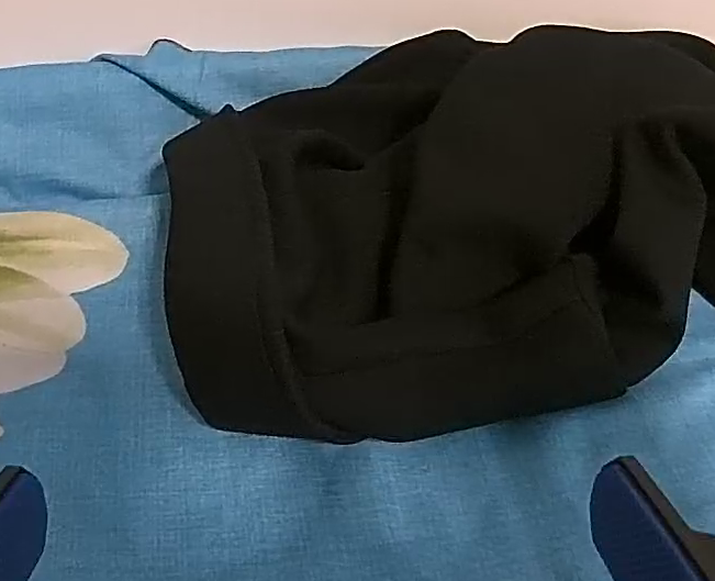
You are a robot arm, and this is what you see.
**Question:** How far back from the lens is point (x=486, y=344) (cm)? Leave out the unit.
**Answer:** 22.8

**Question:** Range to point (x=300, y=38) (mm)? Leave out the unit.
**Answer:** 343

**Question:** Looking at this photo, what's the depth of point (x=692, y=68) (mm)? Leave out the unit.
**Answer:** 328

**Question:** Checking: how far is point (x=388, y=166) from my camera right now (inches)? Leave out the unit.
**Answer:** 11.2

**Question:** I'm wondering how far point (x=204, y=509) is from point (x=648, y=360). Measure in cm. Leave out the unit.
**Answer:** 16.8

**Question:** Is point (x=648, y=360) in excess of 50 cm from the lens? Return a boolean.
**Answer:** false

